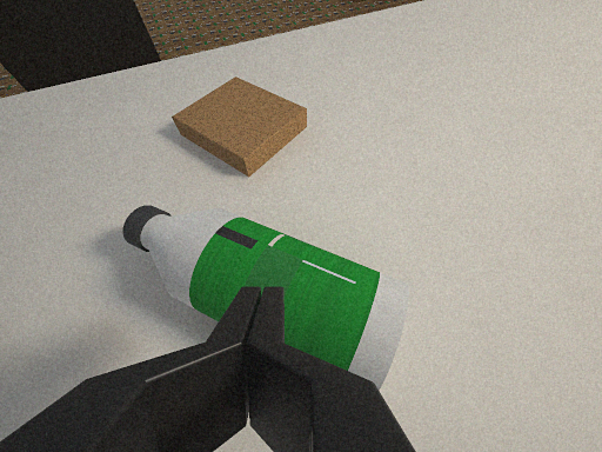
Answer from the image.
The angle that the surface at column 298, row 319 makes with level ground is 31 deg.
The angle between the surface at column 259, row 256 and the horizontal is 6 deg.
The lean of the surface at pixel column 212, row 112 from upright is 90 deg.
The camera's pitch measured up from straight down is 32 deg.
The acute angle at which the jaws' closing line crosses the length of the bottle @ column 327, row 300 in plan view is 25 deg.
